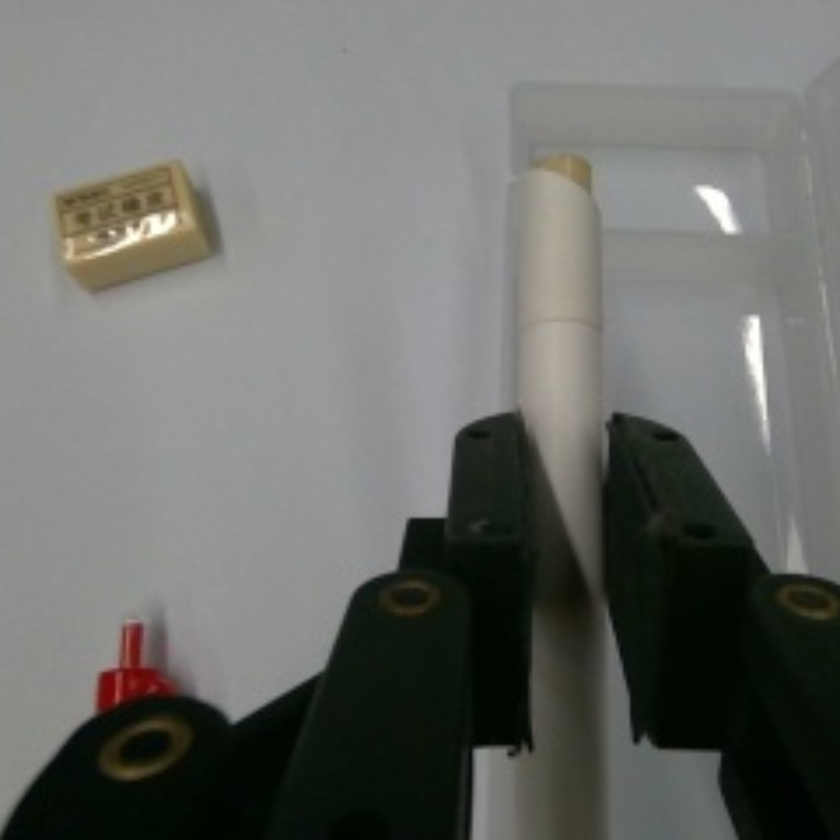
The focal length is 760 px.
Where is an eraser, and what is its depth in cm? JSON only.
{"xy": [131, 236], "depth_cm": 17.9}
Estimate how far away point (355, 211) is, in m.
0.196
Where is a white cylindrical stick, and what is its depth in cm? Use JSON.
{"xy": [558, 299], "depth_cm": 9.4}
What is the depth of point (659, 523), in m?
0.071
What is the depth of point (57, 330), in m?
0.185
